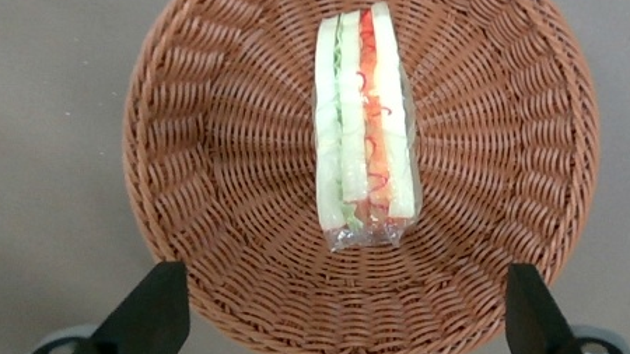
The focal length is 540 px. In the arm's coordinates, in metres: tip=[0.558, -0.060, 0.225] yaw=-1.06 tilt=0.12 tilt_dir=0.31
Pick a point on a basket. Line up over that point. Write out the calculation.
Basket: at (217, 122)
Spot straight below the gripper: (360, 199)
Error right in the image ≈ -0.101 m
Error up in the image ≈ 0.028 m
Image right, in the arm's axes = (cos(yaw), sin(yaw)) = (cos(-1.06), sin(-1.06)) = (0.489, -0.872)
Image up, in the arm's axes = (-sin(yaw), cos(yaw)) = (0.872, 0.489)
Move = error right · image right + error up · image up = -0.101 · (0.489, -0.872) + 0.028 · (0.872, 0.489) = (-0.025, 0.102) m
Target = tip + move = (0.558, -0.060) + (-0.025, 0.102) = (0.533, 0.042) m
Distance to move = √((-0.025)² + 0.102²) = 0.105 m
Lined up before the move (within 0.02 m)? 0.105 ≥ 0.02, so no
